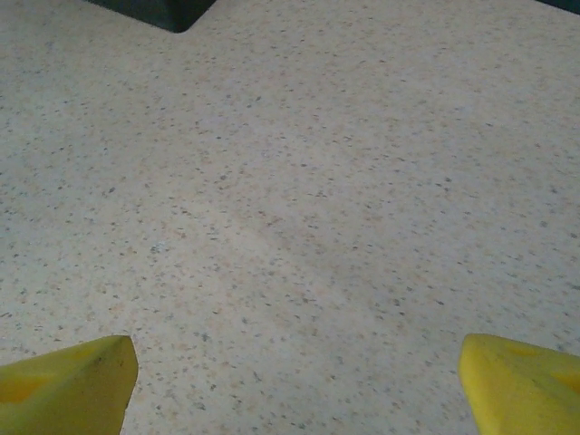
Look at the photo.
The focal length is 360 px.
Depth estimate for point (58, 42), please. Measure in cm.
34.5 cm

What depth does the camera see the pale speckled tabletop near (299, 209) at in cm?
25.9 cm

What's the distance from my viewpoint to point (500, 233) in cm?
24.9 cm

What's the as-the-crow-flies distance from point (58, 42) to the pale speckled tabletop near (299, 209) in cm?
30.2 cm

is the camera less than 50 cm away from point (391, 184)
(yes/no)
yes

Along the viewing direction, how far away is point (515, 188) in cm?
26.4 cm

